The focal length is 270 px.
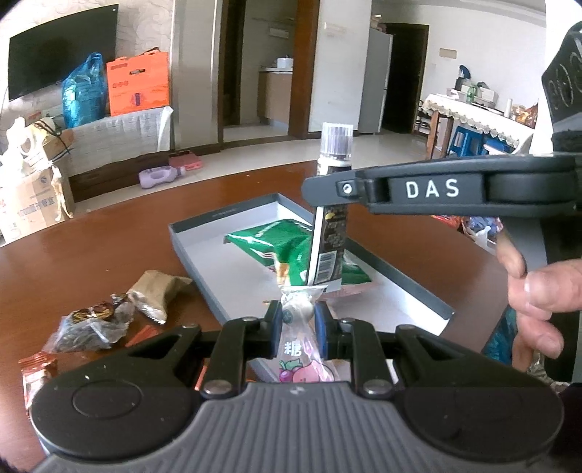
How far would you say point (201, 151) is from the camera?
218.0 cm

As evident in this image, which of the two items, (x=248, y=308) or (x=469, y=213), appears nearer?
(x=469, y=213)

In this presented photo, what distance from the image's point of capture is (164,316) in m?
0.239

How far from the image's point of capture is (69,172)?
126.3cm

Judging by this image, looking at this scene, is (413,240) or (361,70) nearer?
(413,240)

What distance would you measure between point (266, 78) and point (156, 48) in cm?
228.0

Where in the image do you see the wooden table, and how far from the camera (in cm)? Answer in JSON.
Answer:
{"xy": [91, 255], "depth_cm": 31.9}

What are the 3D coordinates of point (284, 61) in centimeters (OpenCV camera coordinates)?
(-14.5, -230.3, 288.6)

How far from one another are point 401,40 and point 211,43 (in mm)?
3673

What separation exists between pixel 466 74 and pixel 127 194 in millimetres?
4671

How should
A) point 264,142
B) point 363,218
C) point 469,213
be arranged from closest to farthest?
point 469,213
point 363,218
point 264,142

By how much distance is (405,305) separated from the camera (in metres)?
0.269

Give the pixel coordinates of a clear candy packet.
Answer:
(300,349)

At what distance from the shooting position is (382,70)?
9.892 feet

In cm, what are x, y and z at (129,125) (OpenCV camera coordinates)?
(-107.2, -75.3, 138.2)

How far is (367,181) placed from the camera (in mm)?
106

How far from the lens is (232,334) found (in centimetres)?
8.7

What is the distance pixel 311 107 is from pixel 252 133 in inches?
28.78

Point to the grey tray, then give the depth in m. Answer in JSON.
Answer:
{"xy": [400, 277], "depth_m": 0.269}

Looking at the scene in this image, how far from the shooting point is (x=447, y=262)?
14.55 inches
